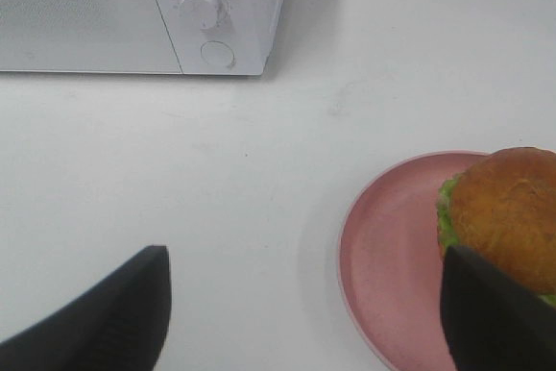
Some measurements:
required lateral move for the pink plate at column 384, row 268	right
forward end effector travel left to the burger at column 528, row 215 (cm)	15.2
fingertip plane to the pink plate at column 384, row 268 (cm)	22.4
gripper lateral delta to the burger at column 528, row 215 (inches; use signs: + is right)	+5.3
